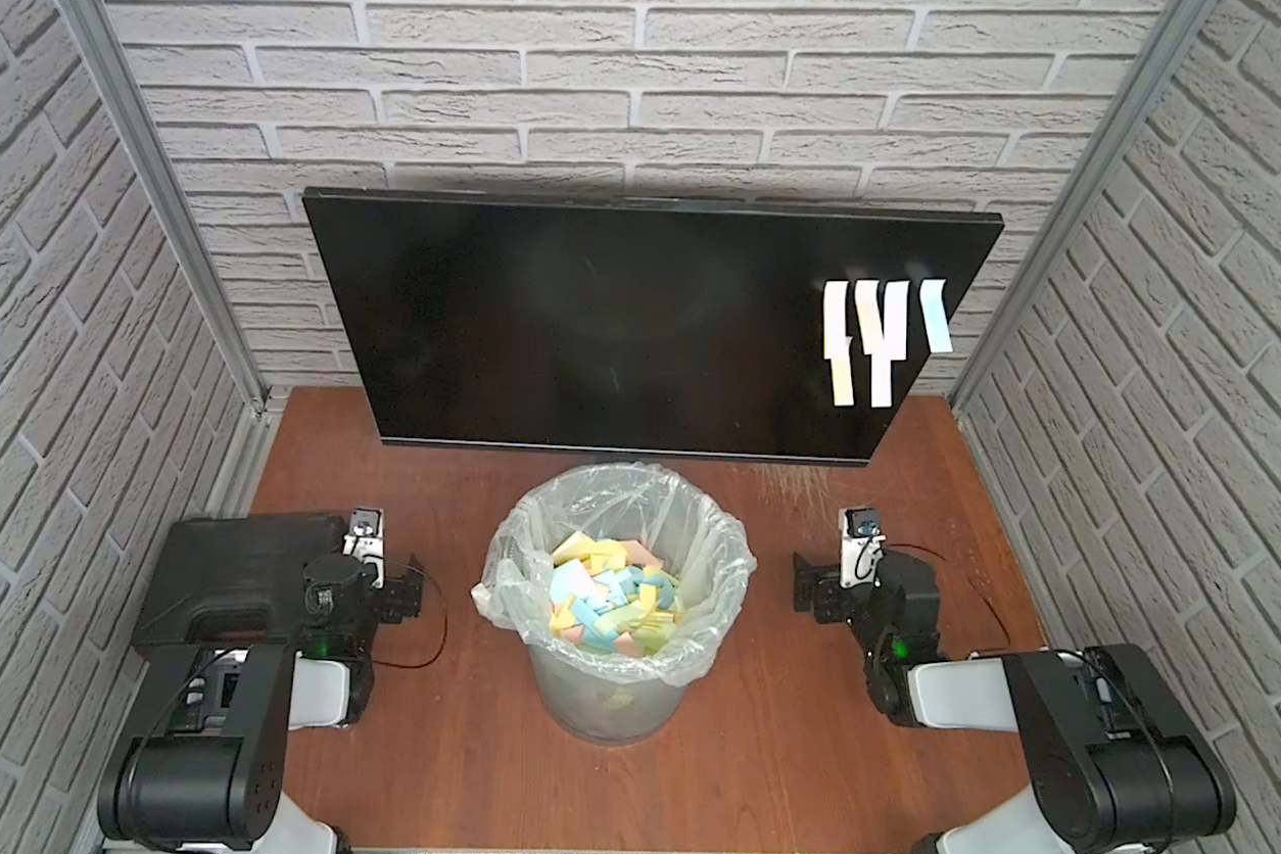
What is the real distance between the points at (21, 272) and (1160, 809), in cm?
102.3
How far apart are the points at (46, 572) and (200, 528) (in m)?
0.22
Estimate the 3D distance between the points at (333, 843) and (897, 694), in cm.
54.6
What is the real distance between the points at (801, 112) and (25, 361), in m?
0.90
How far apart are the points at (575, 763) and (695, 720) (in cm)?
15.2
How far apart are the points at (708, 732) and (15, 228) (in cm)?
91.0
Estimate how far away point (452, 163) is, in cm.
96.0
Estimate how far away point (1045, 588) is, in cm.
105.5
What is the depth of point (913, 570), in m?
0.76
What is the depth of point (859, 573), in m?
0.82
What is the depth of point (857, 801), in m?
0.83
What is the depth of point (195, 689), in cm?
52.8
